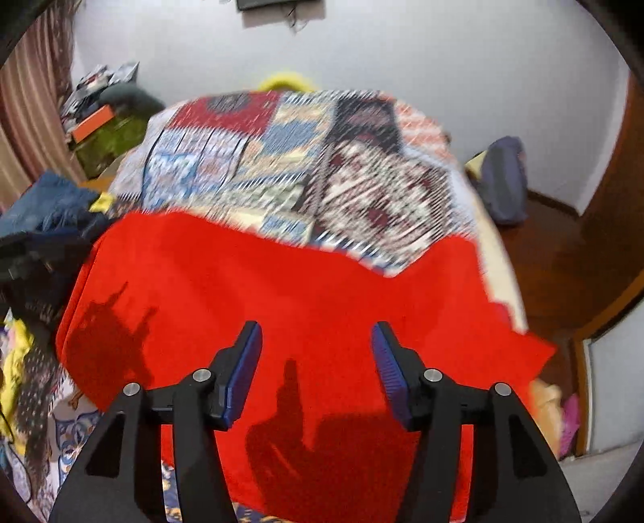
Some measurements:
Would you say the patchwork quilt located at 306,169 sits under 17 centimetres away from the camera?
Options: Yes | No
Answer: No
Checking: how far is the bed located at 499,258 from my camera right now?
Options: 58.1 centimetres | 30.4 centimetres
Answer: 30.4 centimetres
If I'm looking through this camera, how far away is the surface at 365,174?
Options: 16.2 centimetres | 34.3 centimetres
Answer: 34.3 centimetres
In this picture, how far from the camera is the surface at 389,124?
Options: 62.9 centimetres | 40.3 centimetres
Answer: 40.3 centimetres
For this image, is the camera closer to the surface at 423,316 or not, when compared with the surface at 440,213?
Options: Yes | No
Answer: Yes
